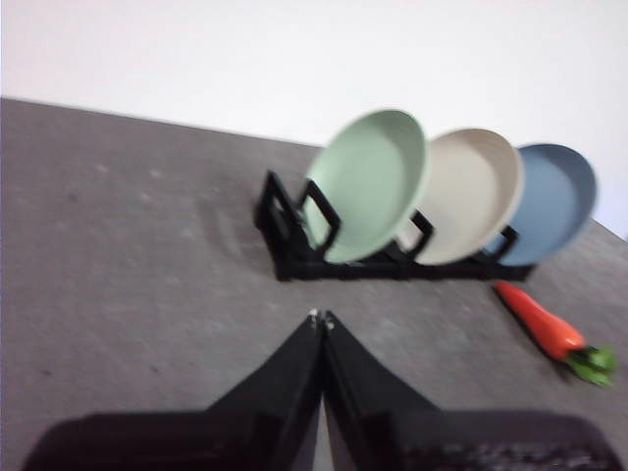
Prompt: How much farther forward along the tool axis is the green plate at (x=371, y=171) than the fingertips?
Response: 17.3 in

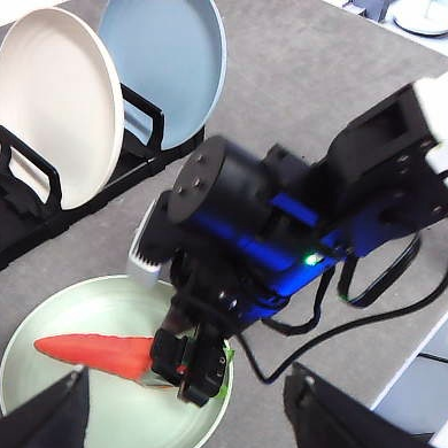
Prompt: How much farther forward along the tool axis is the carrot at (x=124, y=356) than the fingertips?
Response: 11.7 in

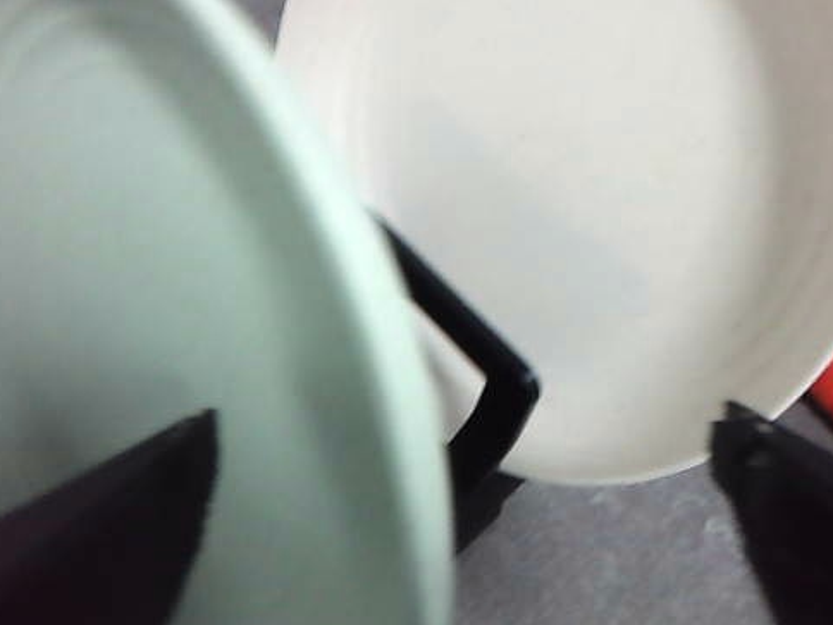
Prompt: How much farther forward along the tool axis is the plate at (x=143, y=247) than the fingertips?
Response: 1.5 in

